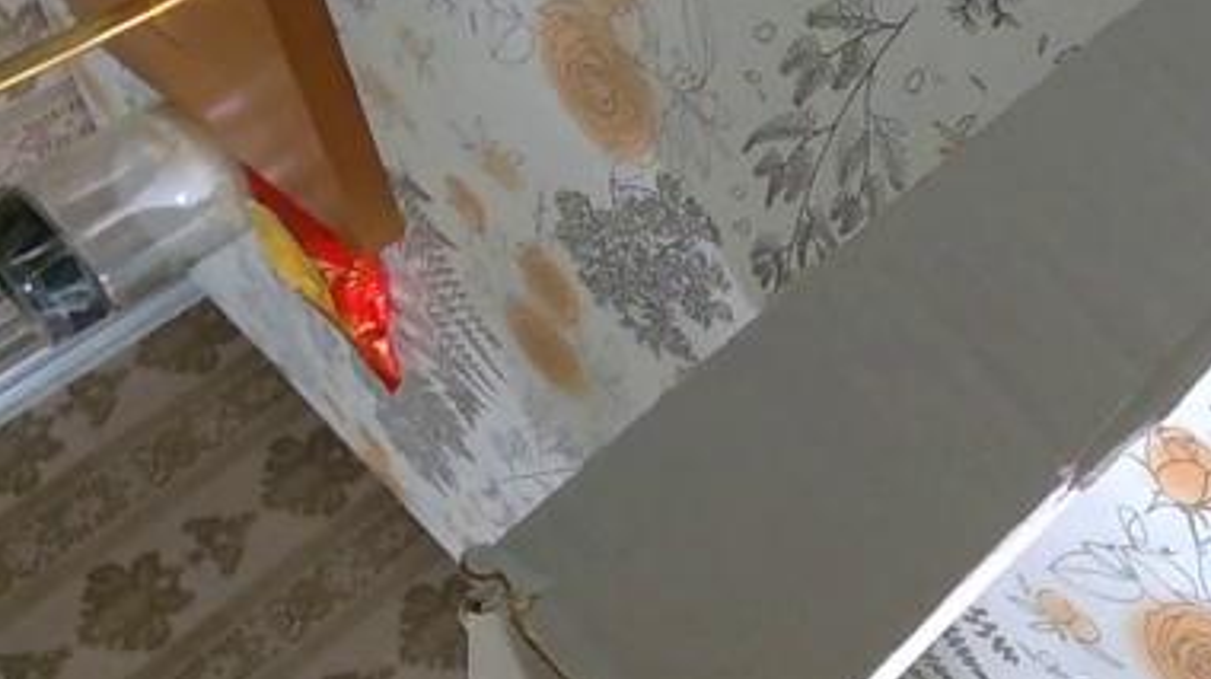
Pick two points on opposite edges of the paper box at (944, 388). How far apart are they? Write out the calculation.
Actual size ≈ 3.0 cm
Edges: (822, 266), (1059, 503)
Size in pixels = sqrt((1059 - 822)^2 + (503 - 266)^2) = 335 px
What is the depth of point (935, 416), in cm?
10.9
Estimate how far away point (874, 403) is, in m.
0.109
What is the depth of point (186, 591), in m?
0.798
